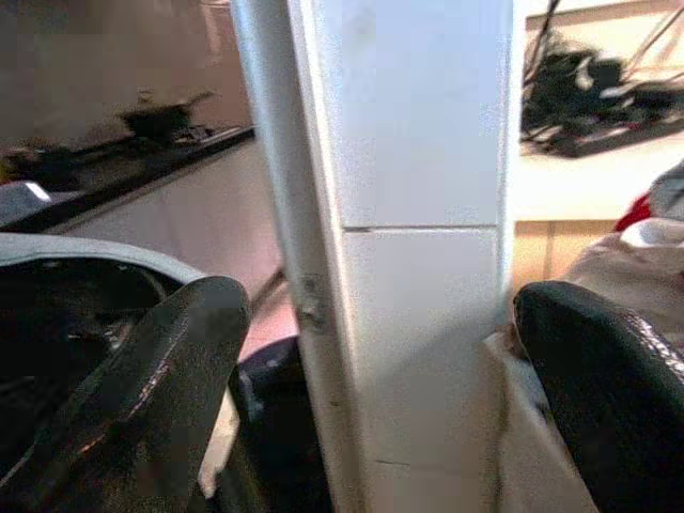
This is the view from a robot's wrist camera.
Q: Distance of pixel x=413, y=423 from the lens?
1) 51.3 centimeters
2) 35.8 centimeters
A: 1
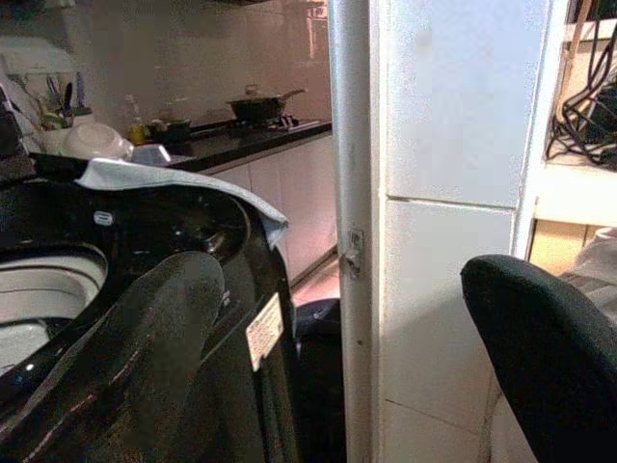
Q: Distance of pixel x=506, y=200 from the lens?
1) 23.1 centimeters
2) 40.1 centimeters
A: 2
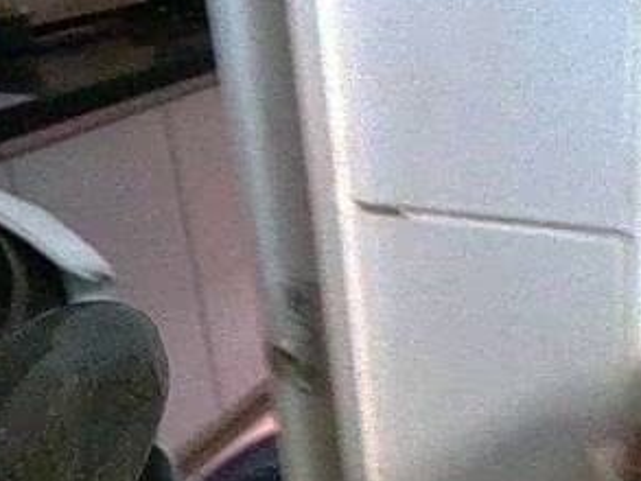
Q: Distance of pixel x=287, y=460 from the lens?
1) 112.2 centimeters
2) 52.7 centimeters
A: 2
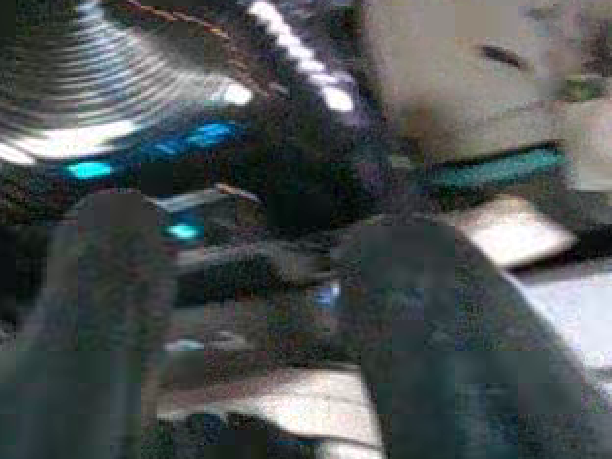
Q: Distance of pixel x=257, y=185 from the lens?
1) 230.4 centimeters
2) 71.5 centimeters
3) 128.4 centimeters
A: 2
